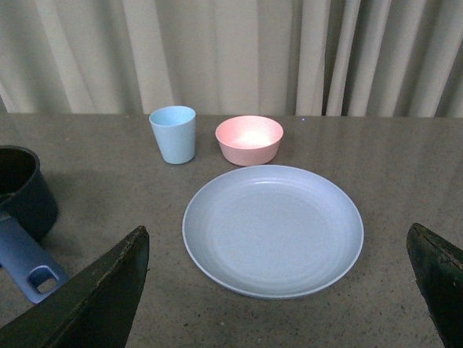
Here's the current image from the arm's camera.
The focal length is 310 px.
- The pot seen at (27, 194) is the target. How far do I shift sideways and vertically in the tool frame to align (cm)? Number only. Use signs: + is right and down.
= [-28.6, 15.6]
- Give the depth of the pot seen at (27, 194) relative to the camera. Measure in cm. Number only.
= 38.4
